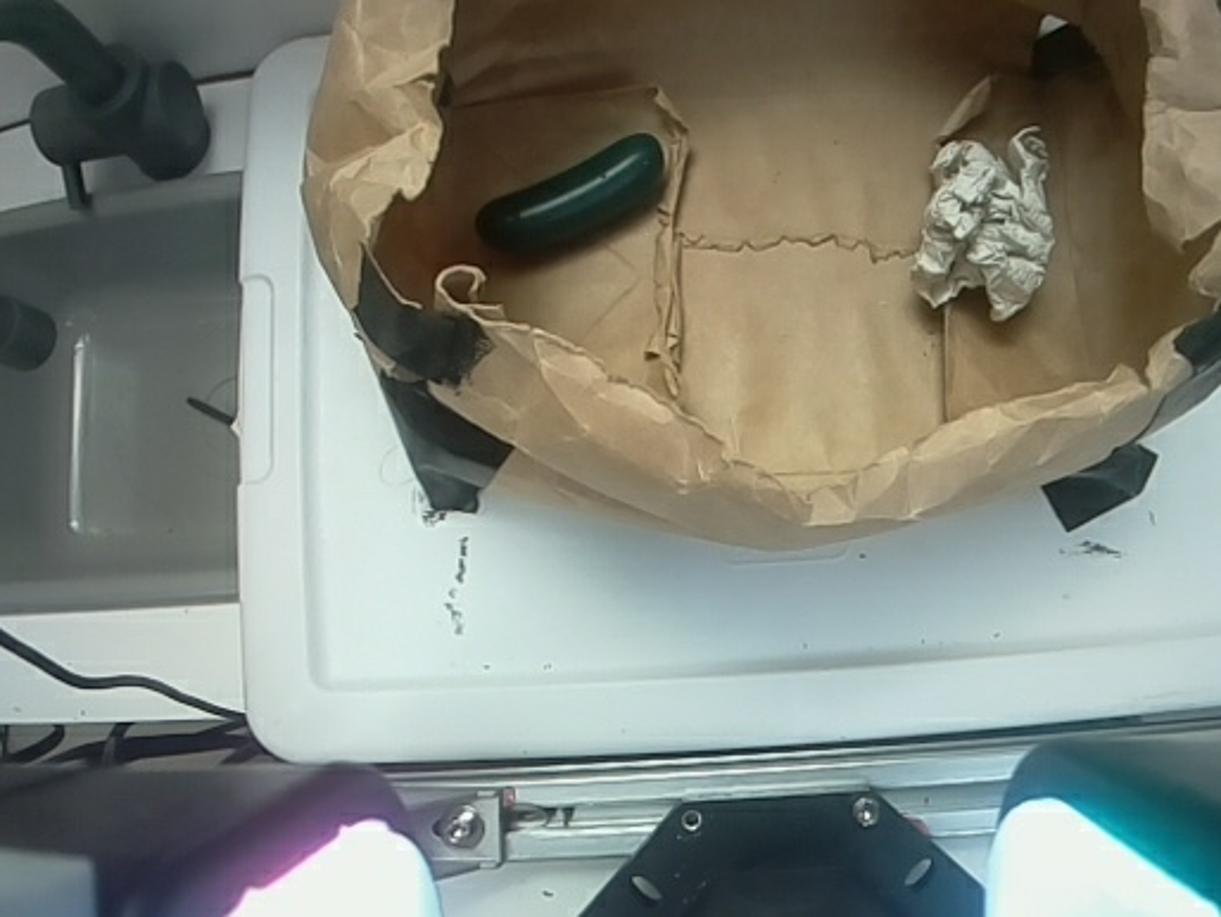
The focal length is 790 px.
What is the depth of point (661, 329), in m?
0.292
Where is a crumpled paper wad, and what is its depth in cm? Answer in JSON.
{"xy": [984, 224], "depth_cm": 26.2}
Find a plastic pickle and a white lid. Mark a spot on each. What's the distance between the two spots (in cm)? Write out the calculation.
Plastic pickle: at (576, 195), depth ≈ 28.5 cm
White lid: at (792, 635), depth ≈ 28.6 cm
Offset across the image ≈ 18.0 cm
Depth offset = 28.6 - 28.5 = 0.1 cm
Straight-line distance = sqrt(offset across the image^2 + depth offset^2) = sqrt(18.0^2 + 0.1^2) = 18.0 cm
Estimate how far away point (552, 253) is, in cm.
29.9
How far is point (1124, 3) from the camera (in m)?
0.211
